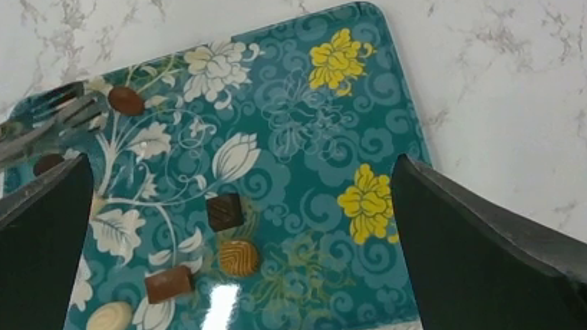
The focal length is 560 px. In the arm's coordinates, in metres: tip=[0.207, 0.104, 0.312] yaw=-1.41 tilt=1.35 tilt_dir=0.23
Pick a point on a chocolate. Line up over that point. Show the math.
Chocolate: at (224, 208)
Spot straight below the gripper: (367, 301)
Offset right in the picture ≈ -0.104 m
Offset up in the picture ≈ 0.074 m
Picture right, in the arm's axes = (cos(yaw), sin(yaw)) = (cos(-1.41), sin(-1.41)) = (0.160, -0.987)
Picture up, in the arm's axes = (-sin(yaw), cos(yaw)) = (0.987, 0.160)
Move = offset right · picture right + offset up · picture up = -0.104 · (0.160, -0.987) + 0.074 · (0.987, 0.160) = (0.056, 0.114) m
New position = tip + move = (0.207, 0.104) + (0.056, 0.114) = (0.263, 0.218) m
Length of the move = √(0.056² + 0.114²) = 0.127 m
Already lined up (within 0.02 m)? 0.127 ≥ 0.02, so no
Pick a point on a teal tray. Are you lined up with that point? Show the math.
Teal tray: at (292, 115)
Spot straight below the gripper: (367, 301)
Offset right in the picture ≈ -0.048 m
Offset up in the picture ≈ 0.153 m
Picture right, in the arm's axes = (cos(yaw), sin(yaw)) = (cos(-1.41), sin(-1.41)) = (0.160, -0.987)
Picture up, in the arm's axes = (-sin(yaw), cos(yaw)) = (0.987, 0.160)
Move = offset right · picture right + offset up · picture up = -0.048 · (0.160, -0.987) + 0.153 · (0.987, 0.160) = (0.143, 0.072) m
New position = tip + move = (0.207, 0.104) + (0.143, 0.072) = (0.350, 0.176) m
Length of the move = √(0.143² + 0.072²) = 0.160 m
Lined up (within 0.02 m)? 0.160 ≥ 0.02, so no
